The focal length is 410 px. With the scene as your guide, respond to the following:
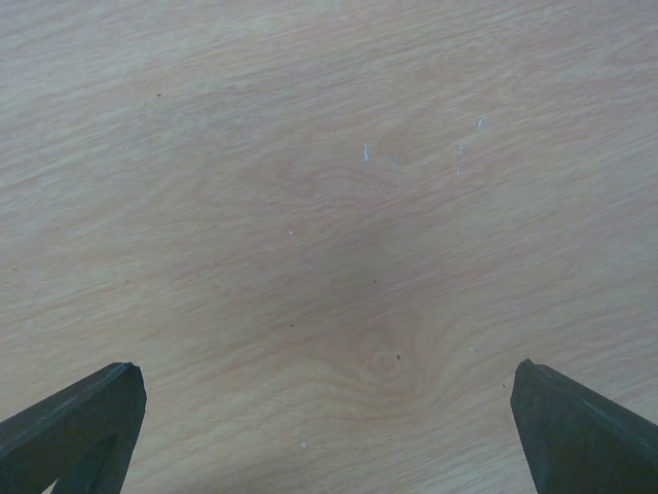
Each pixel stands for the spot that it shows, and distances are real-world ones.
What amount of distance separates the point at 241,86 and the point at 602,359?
0.783 feet

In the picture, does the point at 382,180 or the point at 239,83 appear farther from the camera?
the point at 239,83

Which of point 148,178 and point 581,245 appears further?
point 148,178

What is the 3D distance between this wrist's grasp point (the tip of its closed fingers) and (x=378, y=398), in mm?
97

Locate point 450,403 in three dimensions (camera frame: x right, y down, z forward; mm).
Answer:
(56, 72, 180)

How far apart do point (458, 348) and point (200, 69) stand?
218mm

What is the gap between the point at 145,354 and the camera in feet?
0.64

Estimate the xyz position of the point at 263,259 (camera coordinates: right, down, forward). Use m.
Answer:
(-0.032, 0.008, 0.207)

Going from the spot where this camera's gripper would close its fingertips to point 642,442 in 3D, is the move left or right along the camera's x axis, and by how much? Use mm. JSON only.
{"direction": "right", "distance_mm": 45}

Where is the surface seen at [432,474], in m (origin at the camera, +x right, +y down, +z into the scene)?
(0.045, 0.099, 0.172)

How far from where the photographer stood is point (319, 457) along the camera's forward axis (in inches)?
6.94

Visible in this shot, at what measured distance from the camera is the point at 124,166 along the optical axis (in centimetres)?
23.0

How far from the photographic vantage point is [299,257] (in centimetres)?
20.6

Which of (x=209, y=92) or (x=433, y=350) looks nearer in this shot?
(x=433, y=350)

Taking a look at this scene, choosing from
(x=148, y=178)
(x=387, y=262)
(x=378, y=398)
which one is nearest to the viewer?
(x=378, y=398)

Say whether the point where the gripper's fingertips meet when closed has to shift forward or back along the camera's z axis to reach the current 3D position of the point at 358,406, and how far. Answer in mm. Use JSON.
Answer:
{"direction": "forward", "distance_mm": 87}

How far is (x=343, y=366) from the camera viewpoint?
188 millimetres

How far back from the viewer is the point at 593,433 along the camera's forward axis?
6.7 cm

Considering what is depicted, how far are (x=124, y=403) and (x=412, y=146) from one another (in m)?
0.19

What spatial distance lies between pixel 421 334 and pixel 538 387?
10.7cm

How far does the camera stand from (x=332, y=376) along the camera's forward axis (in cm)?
18.7

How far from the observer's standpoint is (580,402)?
0.232ft

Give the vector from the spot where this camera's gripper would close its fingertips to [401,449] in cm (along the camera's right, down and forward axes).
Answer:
(3.2, 5.6, 8.0)

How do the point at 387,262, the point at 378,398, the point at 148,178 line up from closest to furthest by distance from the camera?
the point at 378,398
the point at 387,262
the point at 148,178

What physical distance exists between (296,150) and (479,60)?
4.84 inches

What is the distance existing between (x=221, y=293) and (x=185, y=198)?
59 mm

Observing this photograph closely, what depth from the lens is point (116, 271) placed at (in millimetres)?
210
